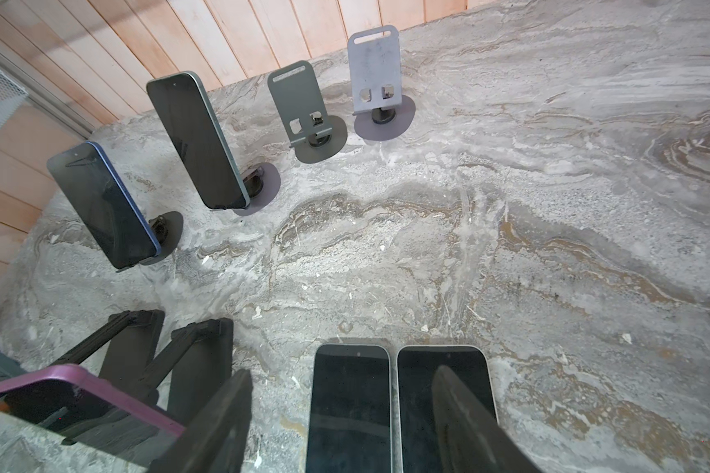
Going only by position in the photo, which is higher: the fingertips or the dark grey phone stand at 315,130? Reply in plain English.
In the photo, the dark grey phone stand at 315,130 appears higher than the fingertips.
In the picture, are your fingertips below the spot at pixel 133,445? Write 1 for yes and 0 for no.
0.
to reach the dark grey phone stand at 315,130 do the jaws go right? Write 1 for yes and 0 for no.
0
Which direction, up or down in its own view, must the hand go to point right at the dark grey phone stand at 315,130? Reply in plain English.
To aim directly at the dark grey phone stand at 315,130, the end effector must shift, in its own camera frame, up.
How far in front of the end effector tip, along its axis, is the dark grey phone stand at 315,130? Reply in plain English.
The along-axis distance from the fingertips to the dark grey phone stand at 315,130 works out to 306 mm.
